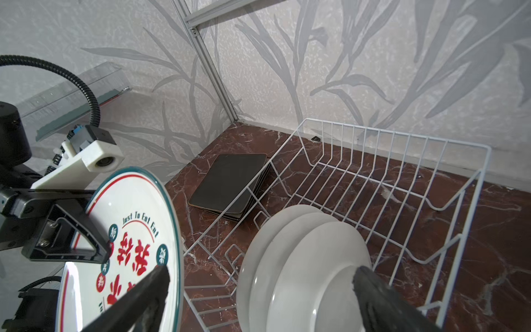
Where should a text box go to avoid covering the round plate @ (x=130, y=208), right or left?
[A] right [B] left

[A]

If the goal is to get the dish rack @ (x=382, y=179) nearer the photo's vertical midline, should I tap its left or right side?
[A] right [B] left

[A]

